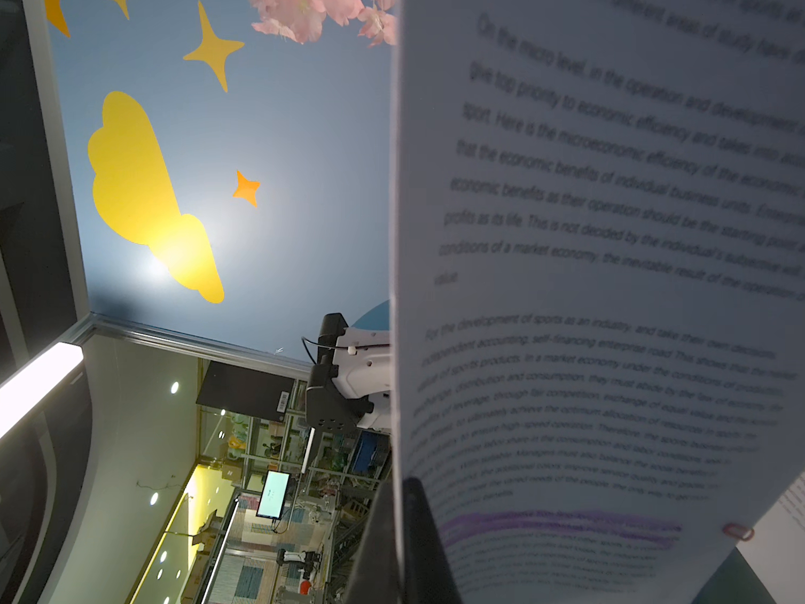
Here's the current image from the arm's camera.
Lining my fingers up with the red clip takes a sideways move of 0.124 m to the right.
The axial distance from the jaws to the red clip is 0.020 m.
The gripper, to aim squarely at the red clip, must move in the image down.
